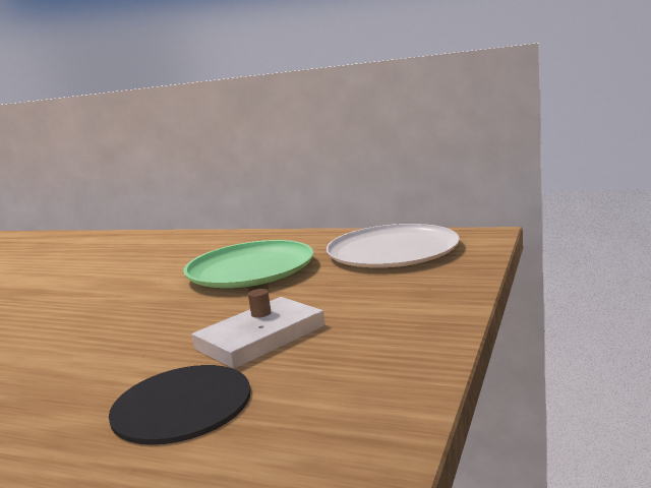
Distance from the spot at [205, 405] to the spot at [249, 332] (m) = 0.09
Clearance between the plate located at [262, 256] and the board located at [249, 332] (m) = 0.06
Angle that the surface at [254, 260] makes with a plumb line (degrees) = 90
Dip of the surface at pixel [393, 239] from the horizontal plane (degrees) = 0
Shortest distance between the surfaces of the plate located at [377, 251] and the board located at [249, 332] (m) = 0.11
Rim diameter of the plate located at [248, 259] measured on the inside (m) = 0.14
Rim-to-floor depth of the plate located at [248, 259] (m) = 0.01
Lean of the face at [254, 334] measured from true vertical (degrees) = 89
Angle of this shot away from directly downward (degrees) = 74
